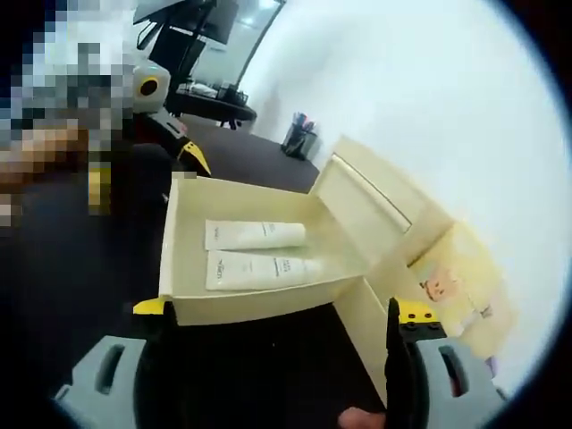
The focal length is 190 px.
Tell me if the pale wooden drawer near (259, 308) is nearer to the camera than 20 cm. yes
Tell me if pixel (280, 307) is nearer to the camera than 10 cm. no
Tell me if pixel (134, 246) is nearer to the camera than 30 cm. yes
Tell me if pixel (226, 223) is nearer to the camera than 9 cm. no
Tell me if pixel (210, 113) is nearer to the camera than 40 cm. no
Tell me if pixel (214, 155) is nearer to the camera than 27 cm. no
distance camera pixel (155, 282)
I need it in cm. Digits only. 12.2
